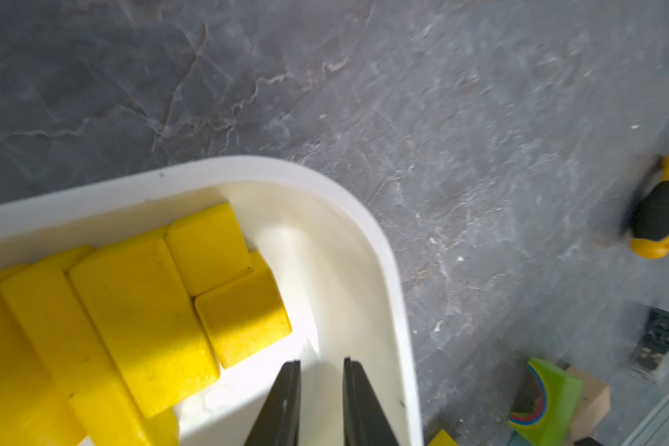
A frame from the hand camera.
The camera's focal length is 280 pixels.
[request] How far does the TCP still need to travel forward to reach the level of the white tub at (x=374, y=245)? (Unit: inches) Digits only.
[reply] 0.5
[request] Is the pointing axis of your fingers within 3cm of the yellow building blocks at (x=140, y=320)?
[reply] no
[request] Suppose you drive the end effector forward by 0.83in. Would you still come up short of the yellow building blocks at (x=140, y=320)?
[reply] no
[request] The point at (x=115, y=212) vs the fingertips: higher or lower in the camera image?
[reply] higher
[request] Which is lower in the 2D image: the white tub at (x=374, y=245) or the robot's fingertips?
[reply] the robot's fingertips
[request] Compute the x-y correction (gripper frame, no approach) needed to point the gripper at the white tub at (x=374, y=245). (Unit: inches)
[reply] right 0.7, up 1.7
